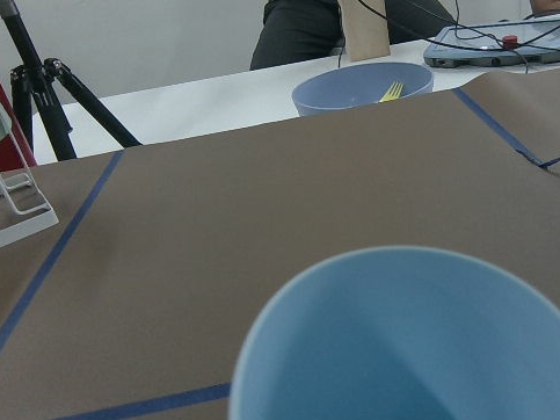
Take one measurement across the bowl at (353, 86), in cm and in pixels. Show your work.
Real size ≈ 19.5 cm
Opposite edges: (292, 97), (430, 71)
Size in pixels = √((430 - 292)² + (97 - 71)²) = 140 px
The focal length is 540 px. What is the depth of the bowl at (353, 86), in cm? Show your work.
Depth = focal length × real size / size in pixels = 540 × 19.5 / 140 = 75.2 cm
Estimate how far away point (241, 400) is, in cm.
14.3
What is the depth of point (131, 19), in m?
2.255
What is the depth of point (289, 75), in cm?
117.6
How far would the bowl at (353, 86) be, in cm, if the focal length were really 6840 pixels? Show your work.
Depth = focal length × real size / size in pixels = 6840 × 19.5 / 140 = 952.7 cm
